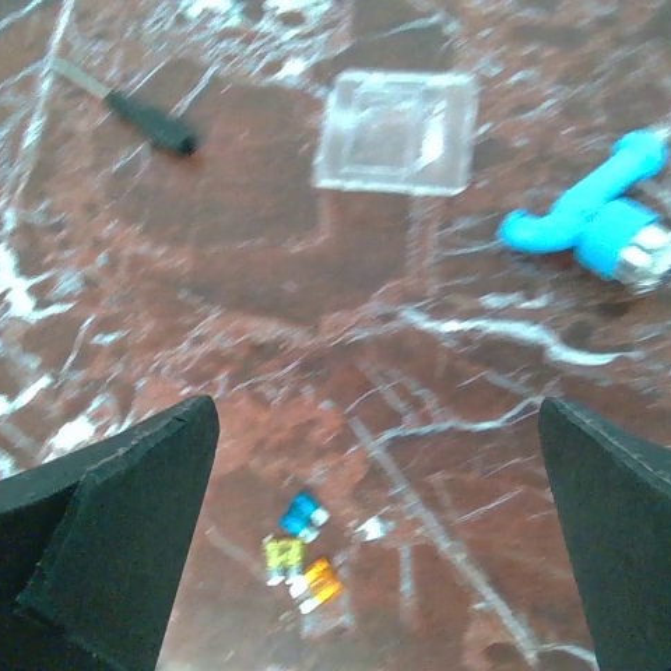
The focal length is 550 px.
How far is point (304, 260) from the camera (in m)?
0.318
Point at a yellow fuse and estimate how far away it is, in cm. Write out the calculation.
Location: (319, 586)
Opposite edges: (295, 598), (335, 572)
Size in pixels = √((335 - 295)² + (598 - 572)²) = 48 px
Physical size ≈ 2.2 cm
Depth = focal length · physical size / size in pixels = 550 · 2.2 / 48 = 25.2 cm
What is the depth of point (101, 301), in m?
0.322
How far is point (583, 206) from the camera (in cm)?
28.3
